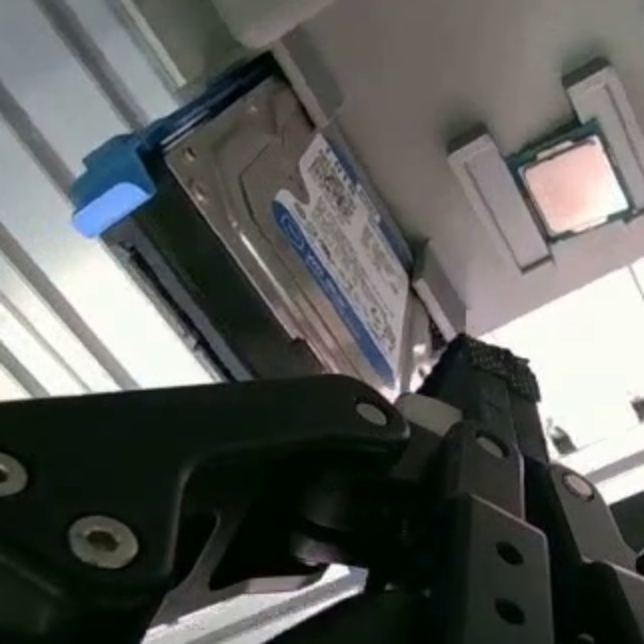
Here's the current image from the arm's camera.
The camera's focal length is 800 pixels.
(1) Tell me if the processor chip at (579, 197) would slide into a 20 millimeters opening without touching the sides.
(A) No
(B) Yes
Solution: A
